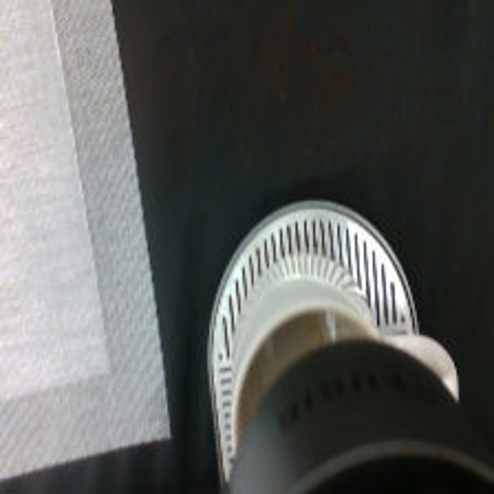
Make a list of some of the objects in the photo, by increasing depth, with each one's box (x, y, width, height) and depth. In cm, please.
- black cylindrical object: [229, 342, 265, 152], 15.6 cm
- white cup: [232, 278, 227, 170], 30.2 cm
- white paper napkin: [0, 0, 170, 479], 41.6 cm

